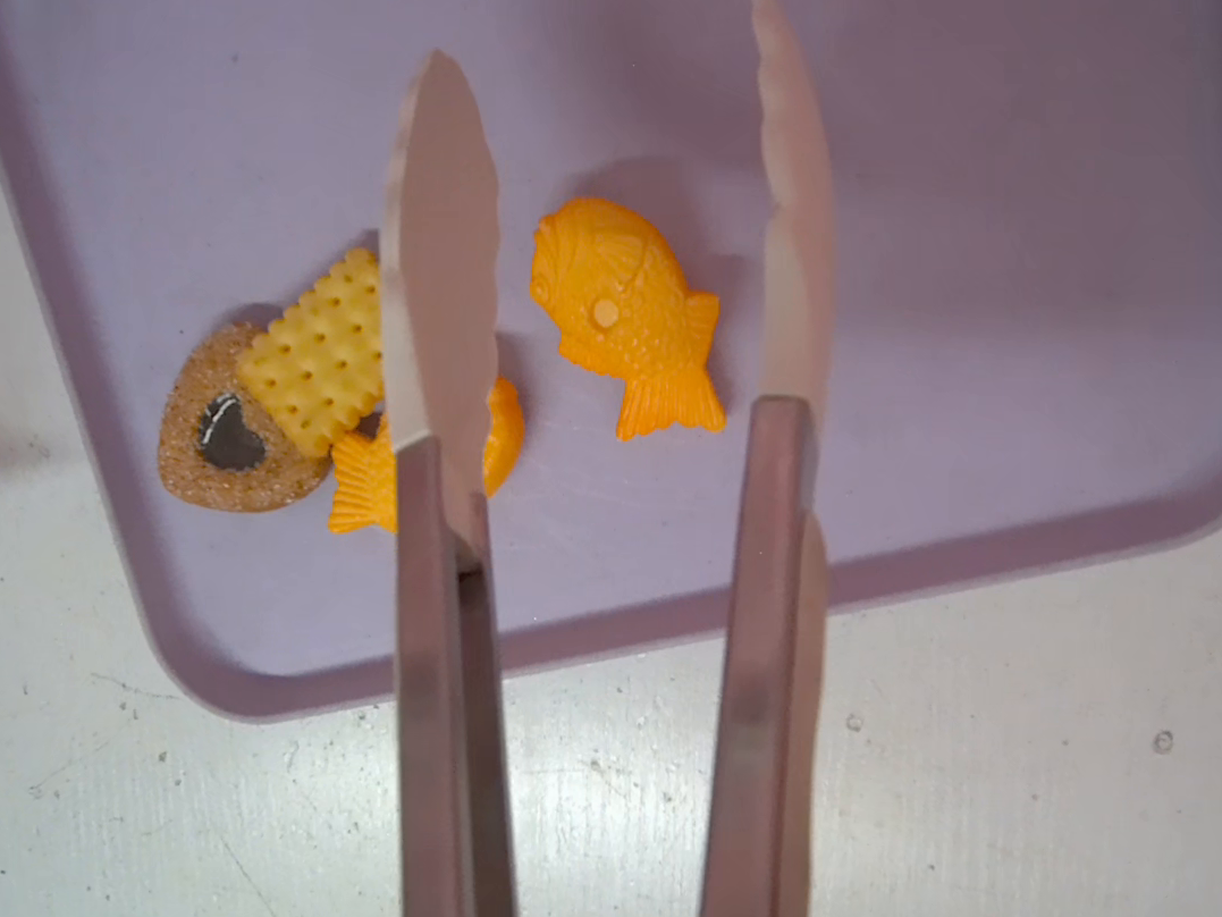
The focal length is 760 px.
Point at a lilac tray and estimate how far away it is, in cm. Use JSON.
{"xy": [199, 18], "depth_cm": 21.4}
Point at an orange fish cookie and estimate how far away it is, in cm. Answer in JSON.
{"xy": [637, 326], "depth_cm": 19.7}
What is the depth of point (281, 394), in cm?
21.2
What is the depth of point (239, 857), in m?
0.262
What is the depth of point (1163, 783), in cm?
20.7
